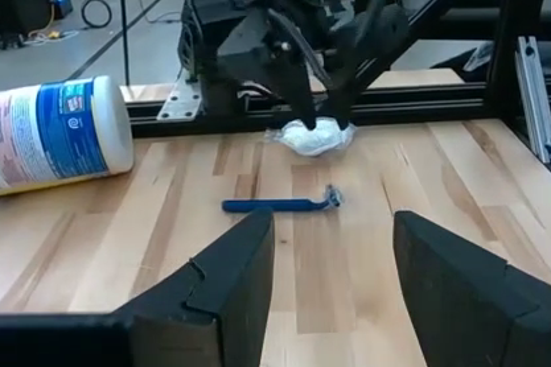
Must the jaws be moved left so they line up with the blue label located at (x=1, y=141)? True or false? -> true
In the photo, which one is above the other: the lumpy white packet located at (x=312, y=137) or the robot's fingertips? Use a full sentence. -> The lumpy white packet located at (x=312, y=137) appears above the robot's fingertips in the photo.
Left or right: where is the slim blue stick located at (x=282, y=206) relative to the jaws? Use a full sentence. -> To center on the slim blue stick located at (x=282, y=206), the arm must translate left.
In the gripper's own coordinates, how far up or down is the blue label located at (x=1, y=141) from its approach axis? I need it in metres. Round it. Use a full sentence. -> In the gripper frame, the vertical correction needed to align with the blue label located at (x=1, y=141) is 0.07 m down.
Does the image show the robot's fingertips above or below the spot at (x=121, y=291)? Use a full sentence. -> The robot's fingertips appear above the spot at (x=121, y=291) in the image.
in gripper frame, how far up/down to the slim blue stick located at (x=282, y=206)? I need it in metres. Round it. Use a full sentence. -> For the arm to point straight at the slim blue stick located at (x=282, y=206), its up/down shift in the tool frame is 0.13 m down.
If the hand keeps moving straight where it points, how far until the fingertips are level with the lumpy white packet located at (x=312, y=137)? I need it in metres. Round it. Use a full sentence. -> Along the tool axis, the lumpy white packet located at (x=312, y=137) sits beyond the tool tip by 0.35 m.
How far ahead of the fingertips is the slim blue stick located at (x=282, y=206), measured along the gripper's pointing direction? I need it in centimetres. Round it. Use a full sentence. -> The fingertips would come level with the slim blue stick located at (x=282, y=206) after a forward move of 27 cm.
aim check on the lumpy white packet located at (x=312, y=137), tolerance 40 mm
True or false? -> false
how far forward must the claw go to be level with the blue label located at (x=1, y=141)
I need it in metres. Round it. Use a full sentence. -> Along where the gripper points, the separation between its tips and the blue label located at (x=1, y=141) is 0.28 m.
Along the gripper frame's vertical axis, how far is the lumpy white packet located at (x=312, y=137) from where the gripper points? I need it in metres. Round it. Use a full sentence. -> The up/down offset of the lumpy white packet located at (x=312, y=137) from the tool axis, in the gripper's own frame, is 0.09 m down.
